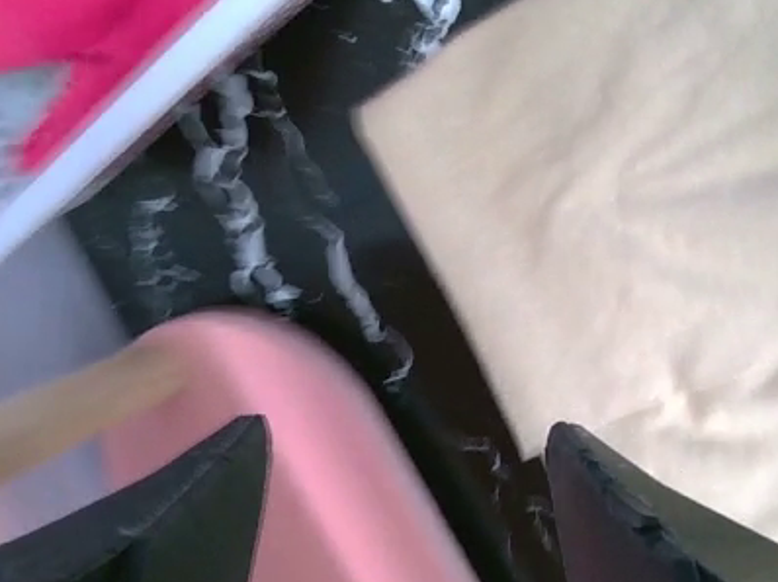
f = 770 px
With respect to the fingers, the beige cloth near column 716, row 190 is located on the right.
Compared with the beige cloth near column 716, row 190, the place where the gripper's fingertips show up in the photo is lower.
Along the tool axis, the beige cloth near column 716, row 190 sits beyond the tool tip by 5.5 in.
